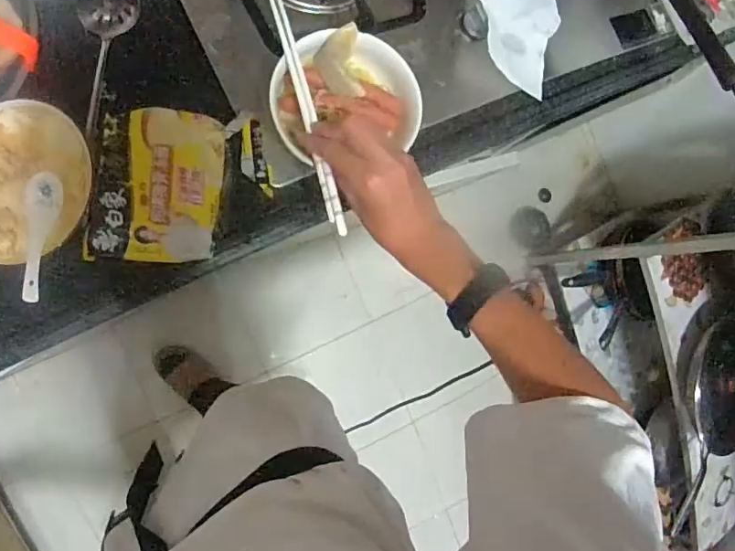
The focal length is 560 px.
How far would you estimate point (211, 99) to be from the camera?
1.786ft

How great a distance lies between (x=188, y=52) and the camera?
21.48 inches

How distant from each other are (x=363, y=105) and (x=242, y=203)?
159 mm

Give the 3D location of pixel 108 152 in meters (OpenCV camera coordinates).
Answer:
(-0.252, -0.124, 0.503)

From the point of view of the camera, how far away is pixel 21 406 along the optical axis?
1.064 meters

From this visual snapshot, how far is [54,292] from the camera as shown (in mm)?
500

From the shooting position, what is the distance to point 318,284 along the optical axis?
138.0 cm

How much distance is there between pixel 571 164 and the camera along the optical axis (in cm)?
156.6

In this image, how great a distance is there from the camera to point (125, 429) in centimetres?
116.2

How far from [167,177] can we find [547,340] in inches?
15.07

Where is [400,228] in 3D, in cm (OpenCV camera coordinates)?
(2.8, -3.9, 46.3)

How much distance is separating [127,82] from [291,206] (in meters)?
0.221

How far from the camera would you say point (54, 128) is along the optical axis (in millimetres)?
494

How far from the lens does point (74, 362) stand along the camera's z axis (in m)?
1.100

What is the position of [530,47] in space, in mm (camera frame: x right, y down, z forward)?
(222, -288, 664)

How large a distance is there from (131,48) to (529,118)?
1.610 ft

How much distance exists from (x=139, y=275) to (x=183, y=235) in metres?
0.063
